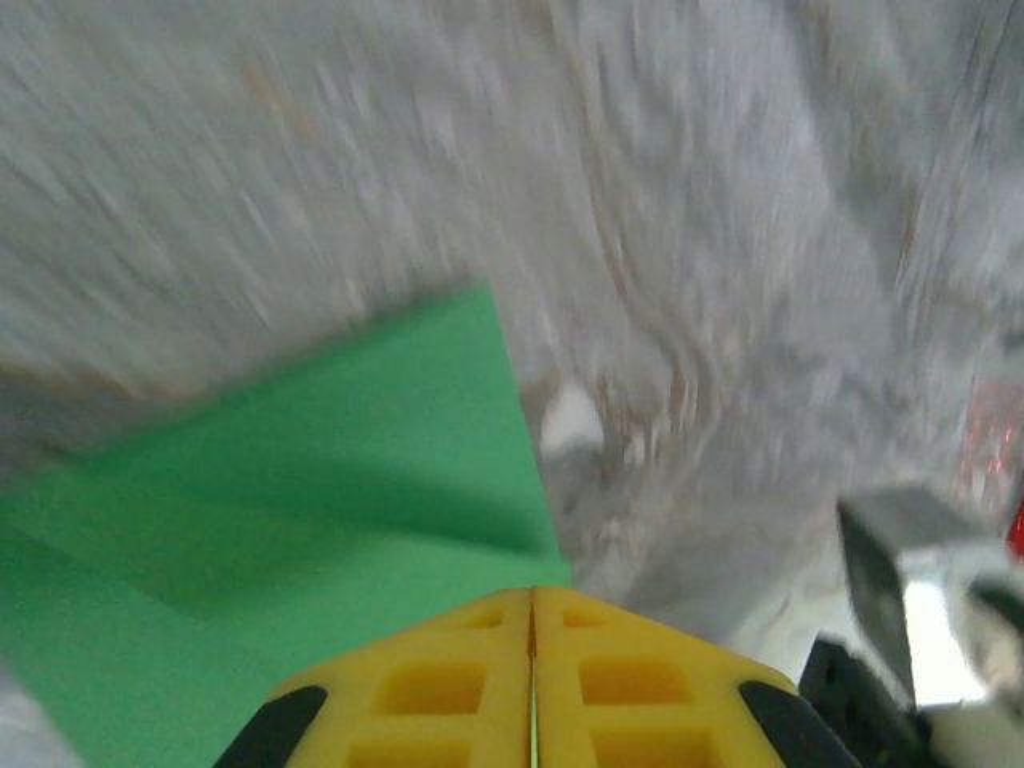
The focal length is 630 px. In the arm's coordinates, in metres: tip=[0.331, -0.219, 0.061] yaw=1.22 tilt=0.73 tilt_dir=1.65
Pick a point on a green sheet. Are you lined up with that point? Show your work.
Green sheet: at (357, 495)
Where the gripper would land, going straight down: (391, 531)
Gap right in the picture ≈ -0.007 m
Gap up in the picture ≈ 0.009 m
Picture right, in the arm's axes = (cos(yaw), sin(yaw)) = (cos(1.22), sin(1.22)) = (0.344, 0.939)
Picture up, in the arm's axes = (-sin(yaw), cos(yaw)) = (-0.939, 0.344)
Move = gap right × picture right + gap up × picture up = -0.007 × (0.344, 0.939) + 0.009 × (-0.939, 0.344) = (-0.011, -0.003) m
Goal = tip + move = (0.331, -0.219) + (-0.011, -0.003) = (0.320, -0.222) m
Distance to move = √((-0.011)² + (-0.003)²) = 0.011 m
Lined up (within 0.02 m)? 0.011 < 0.02, so yes
